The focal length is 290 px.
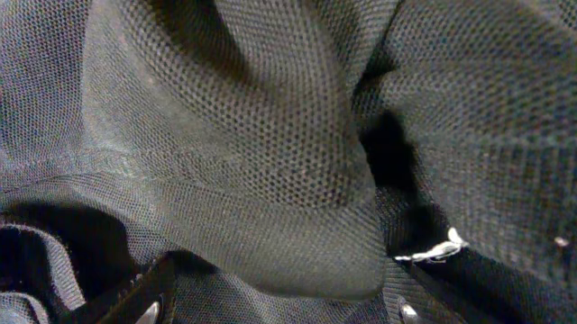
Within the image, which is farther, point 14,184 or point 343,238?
point 14,184

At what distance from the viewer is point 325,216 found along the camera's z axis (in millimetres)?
66

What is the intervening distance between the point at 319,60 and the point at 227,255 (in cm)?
5.4

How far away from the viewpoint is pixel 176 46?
62 millimetres

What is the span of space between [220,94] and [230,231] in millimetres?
35

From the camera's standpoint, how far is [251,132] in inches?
2.41

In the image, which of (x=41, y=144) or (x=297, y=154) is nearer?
(x=297, y=154)

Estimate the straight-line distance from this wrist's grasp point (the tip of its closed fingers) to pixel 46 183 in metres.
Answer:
0.090

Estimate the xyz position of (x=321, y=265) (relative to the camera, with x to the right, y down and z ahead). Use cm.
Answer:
(0.9, 2.6, 7.4)

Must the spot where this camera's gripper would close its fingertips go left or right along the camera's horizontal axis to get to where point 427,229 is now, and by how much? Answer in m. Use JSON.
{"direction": "right", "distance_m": 0.037}

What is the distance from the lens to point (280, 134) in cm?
6.1

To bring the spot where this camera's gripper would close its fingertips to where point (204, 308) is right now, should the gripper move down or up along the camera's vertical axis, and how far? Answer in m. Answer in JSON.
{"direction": "down", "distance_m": 0.018}

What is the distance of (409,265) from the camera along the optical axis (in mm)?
82

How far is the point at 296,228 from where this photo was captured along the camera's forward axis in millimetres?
68

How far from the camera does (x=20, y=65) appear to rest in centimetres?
8.5

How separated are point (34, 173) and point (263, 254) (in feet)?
0.295

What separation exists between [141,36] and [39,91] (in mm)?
53

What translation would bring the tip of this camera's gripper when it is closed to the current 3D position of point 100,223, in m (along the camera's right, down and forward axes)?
(-0.067, -0.012, 0.010)

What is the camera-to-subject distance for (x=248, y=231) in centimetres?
7.2

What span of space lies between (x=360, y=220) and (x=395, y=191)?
0.050 ft

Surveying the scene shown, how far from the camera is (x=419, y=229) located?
0.254ft

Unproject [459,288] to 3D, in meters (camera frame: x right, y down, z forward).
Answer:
(0.048, 0.035, 0.080)

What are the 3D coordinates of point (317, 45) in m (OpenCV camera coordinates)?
(0.007, -0.024, 0.061)

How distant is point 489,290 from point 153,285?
0.090 metres

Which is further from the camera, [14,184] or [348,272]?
[14,184]
